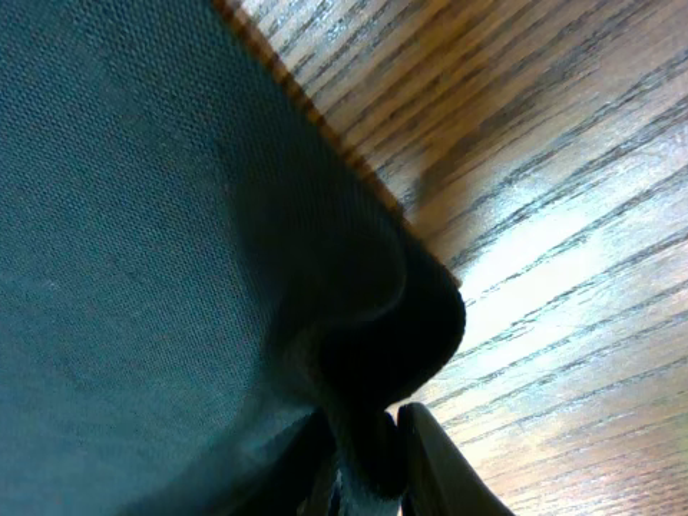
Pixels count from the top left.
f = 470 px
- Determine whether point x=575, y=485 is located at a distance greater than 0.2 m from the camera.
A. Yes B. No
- B. No
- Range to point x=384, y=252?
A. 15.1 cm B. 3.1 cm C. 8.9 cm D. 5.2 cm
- C. 8.9 cm
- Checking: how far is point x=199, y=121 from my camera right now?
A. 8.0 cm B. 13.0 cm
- A. 8.0 cm
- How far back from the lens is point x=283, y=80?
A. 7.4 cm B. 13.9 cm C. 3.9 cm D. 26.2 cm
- A. 7.4 cm
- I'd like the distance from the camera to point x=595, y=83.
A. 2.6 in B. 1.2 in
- A. 2.6 in
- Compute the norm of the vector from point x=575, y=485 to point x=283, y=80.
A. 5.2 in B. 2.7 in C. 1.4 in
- A. 5.2 in
